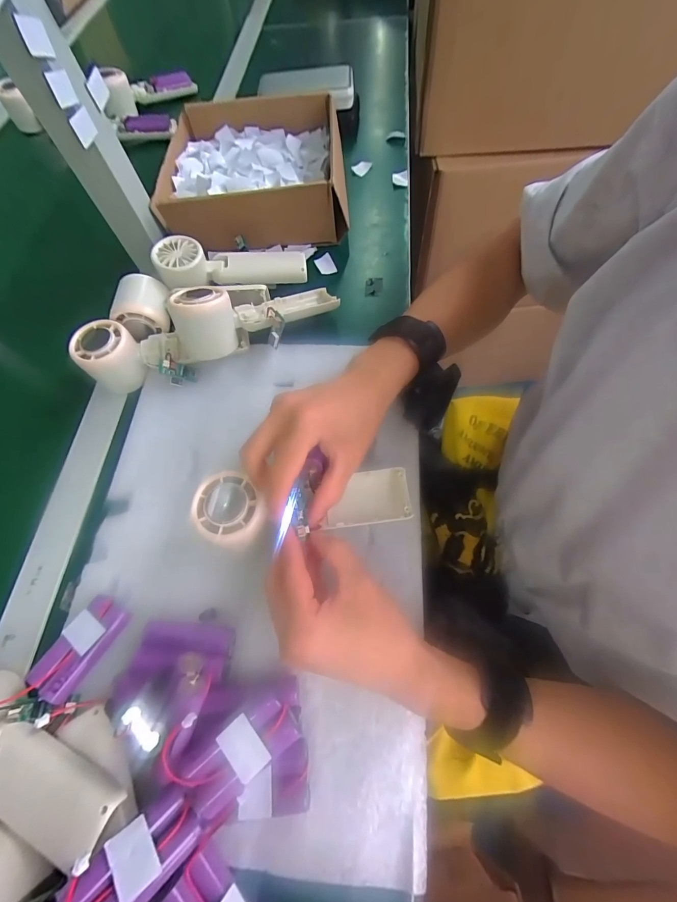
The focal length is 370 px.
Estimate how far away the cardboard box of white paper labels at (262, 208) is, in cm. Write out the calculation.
Opposite edges: (150, 199), (348, 199)
Real span ≈ 25.3 cm
Span in the image = 348 - 150 = 198 px
Depth = focal length × real span / span in the image = 370 × 25.3 / 198 = 47.3 cm
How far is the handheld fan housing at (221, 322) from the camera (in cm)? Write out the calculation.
Opposite edges: (174, 327), (339, 305)
Real span ≈ 16.4 cm
Span in the image = √((339 - 174)² + (327 - 305)²) = 166 px
Depth = focal length × real span / span in the image = 370 × 16.4 / 166 = 36.6 cm
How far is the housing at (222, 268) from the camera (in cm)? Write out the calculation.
Opposite edges: (152, 263), (305, 257)
Real span ≈ 17.0 cm
Span in the image = √((305 - 152)² + (263 - 257)²) = 153 px
Depth = focal length × real span / span in the image = 370 × 17.0 / 153 = 41.1 cm
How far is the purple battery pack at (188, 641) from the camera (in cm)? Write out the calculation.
Opposite edges: (138, 647), (234, 645)
Real span ≈ 7.0 cm
Span in the image = √((234 - 138)² + (647 - 645)²) = 96 px
Depth = focal length × real span / span in the image = 370 × 7.0 / 96 = 27.0 cm
